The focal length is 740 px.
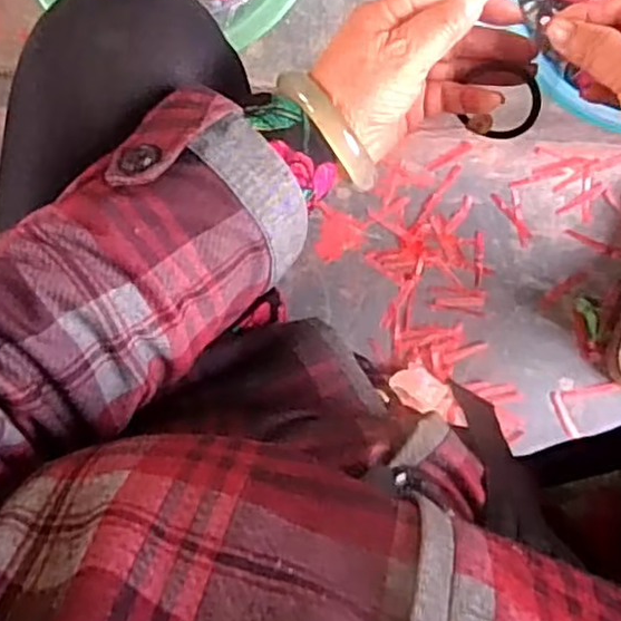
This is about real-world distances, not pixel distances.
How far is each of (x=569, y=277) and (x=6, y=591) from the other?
69.6 cm

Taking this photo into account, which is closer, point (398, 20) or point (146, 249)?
point (146, 249)

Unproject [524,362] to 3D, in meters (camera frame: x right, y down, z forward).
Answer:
(0.222, 0.048, 0.817)

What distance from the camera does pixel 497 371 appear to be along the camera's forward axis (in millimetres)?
817

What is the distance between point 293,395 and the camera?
40.1 cm

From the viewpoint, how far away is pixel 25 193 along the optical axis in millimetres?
383

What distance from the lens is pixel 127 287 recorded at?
12.69 inches

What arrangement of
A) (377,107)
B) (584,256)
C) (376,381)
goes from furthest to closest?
(584,256) → (376,381) → (377,107)

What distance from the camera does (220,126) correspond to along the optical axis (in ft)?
1.11

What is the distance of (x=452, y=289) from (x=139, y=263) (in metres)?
0.54

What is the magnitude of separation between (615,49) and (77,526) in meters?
0.30

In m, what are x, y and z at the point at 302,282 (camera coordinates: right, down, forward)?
(-0.010, -0.034, 0.812)

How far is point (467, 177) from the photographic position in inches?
31.11

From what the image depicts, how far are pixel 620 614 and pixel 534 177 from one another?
0.60 meters

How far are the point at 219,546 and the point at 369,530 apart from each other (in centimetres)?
4.8

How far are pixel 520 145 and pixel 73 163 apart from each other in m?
0.56

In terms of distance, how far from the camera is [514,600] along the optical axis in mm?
241

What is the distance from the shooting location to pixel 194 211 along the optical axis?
1.093 ft

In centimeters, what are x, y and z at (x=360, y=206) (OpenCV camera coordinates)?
(5.3, -11.5, 80.1)

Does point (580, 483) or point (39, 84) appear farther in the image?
point (580, 483)

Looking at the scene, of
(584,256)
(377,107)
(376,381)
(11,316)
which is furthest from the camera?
(584,256)

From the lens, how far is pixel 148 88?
0.36m
